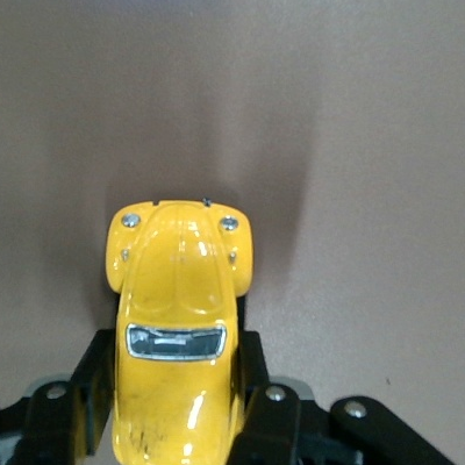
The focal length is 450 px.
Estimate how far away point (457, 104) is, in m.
0.15
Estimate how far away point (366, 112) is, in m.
0.15
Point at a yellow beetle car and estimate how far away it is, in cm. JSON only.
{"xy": [179, 255], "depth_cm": 13.9}
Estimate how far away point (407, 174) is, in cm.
15.6
